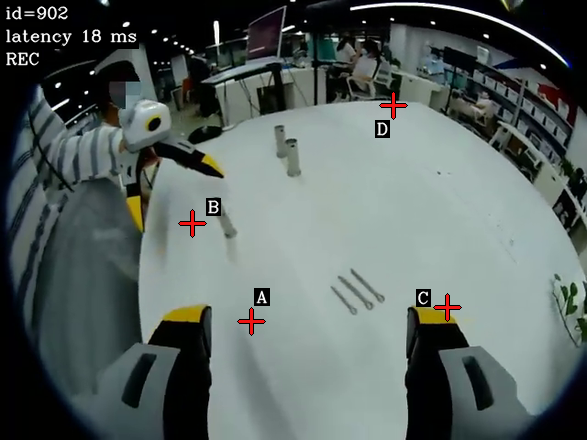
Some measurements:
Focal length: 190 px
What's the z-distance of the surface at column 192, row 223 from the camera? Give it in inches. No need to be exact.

11 inches

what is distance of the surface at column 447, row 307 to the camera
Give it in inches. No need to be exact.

7 inches

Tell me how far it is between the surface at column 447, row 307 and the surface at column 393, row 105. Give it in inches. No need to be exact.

31 inches

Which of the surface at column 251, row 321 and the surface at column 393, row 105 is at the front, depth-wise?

the surface at column 251, row 321

